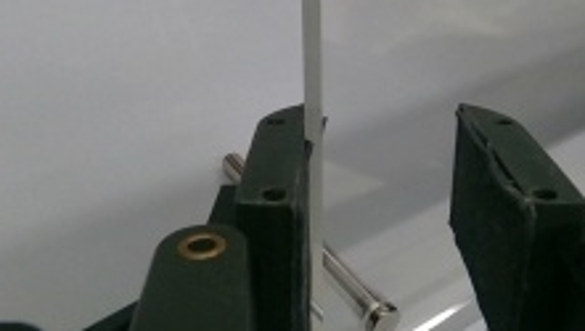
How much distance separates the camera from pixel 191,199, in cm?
about 16.0 cm

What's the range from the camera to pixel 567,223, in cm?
about 7.3 cm

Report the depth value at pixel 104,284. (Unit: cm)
about 14.3 cm

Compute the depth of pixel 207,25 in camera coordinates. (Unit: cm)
about 19.9 cm

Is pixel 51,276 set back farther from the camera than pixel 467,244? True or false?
true

